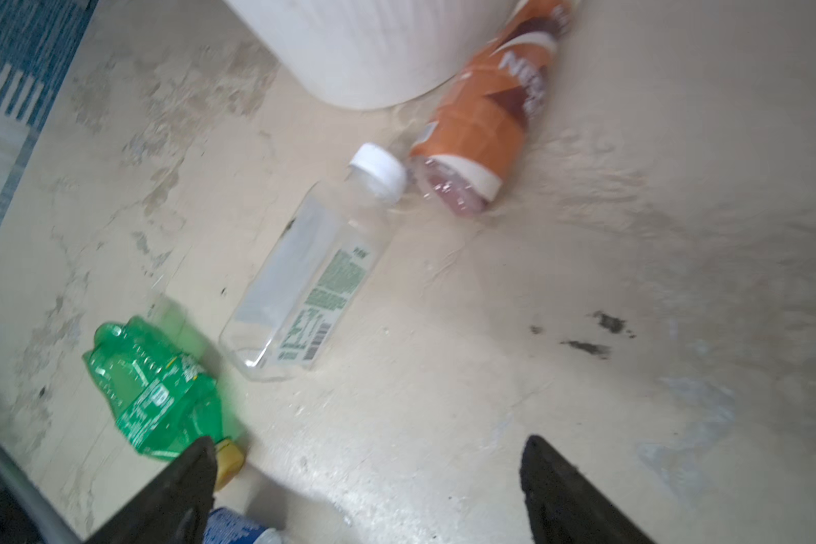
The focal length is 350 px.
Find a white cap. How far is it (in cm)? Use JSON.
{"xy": [372, 160], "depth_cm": 21.9}
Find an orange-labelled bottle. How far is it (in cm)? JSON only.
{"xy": [465, 151], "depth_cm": 18.4}
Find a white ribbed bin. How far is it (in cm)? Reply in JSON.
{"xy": [372, 30], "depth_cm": 20.9}
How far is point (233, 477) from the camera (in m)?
0.262
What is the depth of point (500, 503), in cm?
19.8
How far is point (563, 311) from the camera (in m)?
0.206
